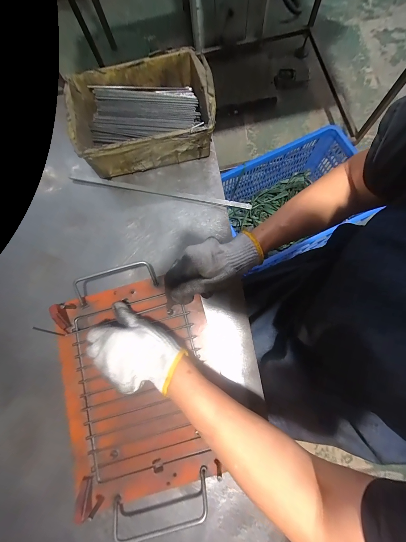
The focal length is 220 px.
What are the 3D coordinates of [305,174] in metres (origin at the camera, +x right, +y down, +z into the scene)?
(0.518, -0.485, 1.101)

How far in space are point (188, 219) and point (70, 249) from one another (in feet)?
0.754

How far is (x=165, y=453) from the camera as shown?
1.076 feet

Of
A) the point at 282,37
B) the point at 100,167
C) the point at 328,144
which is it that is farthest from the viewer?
the point at 282,37

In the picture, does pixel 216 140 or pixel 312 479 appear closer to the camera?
pixel 312 479

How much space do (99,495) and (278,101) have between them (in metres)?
1.702

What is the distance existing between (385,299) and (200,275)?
202 millimetres

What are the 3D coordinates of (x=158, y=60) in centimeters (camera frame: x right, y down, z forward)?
(-8.0, -38.2, 39.8)

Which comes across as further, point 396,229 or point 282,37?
point 282,37

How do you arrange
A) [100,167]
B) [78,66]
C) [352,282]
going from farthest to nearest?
[78,66]
[100,167]
[352,282]

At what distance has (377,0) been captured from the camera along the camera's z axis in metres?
1.231

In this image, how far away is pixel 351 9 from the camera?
4.130ft

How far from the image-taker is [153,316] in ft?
1.209

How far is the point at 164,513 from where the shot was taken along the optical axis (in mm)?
317

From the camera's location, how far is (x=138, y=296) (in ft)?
1.232

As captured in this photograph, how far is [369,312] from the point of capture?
0.237 meters

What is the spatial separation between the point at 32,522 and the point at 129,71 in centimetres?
74.4

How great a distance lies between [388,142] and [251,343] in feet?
1.041

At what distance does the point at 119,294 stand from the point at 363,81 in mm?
1702

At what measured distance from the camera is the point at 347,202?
12.06 inches

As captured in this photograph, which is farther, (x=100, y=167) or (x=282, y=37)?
(x=282, y=37)

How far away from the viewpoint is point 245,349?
36.6 cm

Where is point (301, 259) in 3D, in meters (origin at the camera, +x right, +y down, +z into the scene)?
(0.219, -0.025, 0.489)
